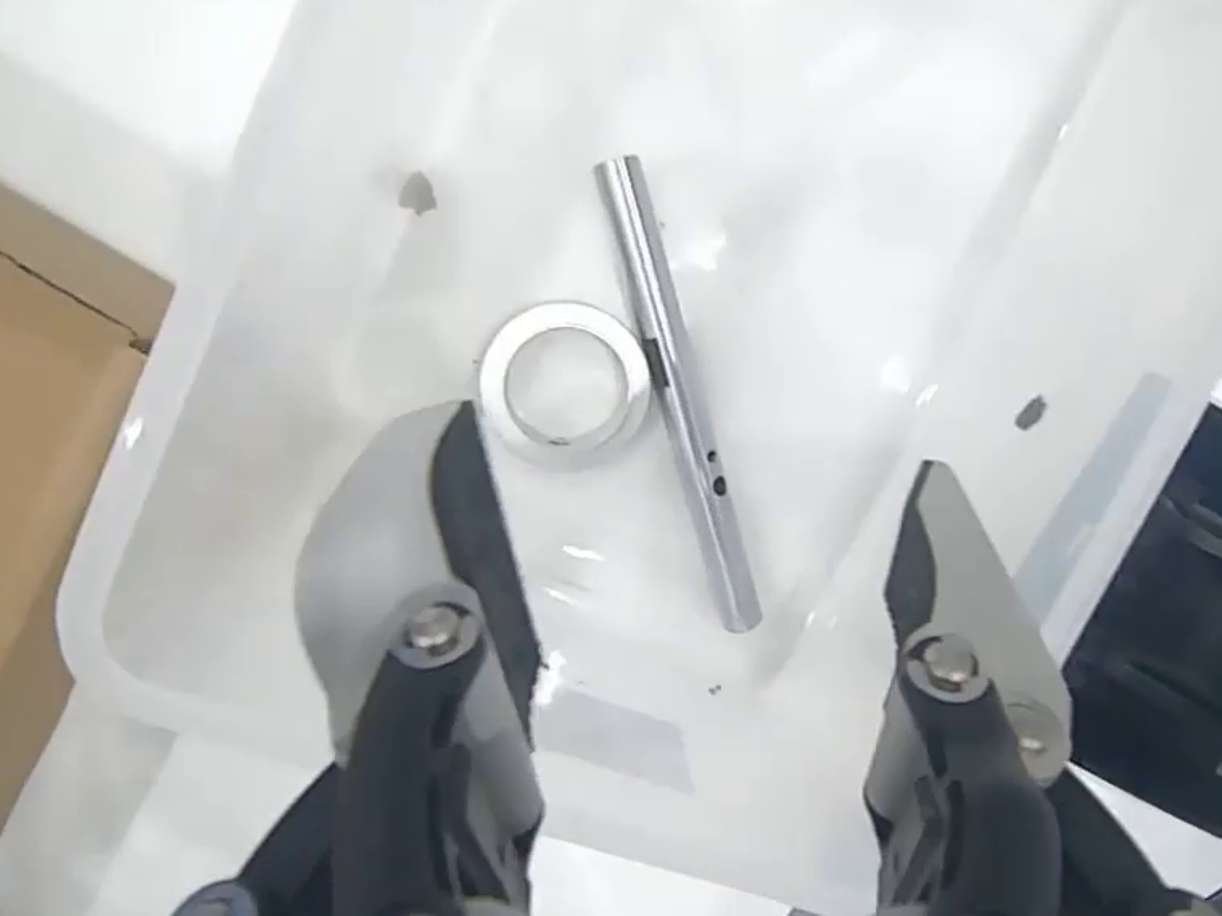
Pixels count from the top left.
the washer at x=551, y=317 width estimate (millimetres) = 53
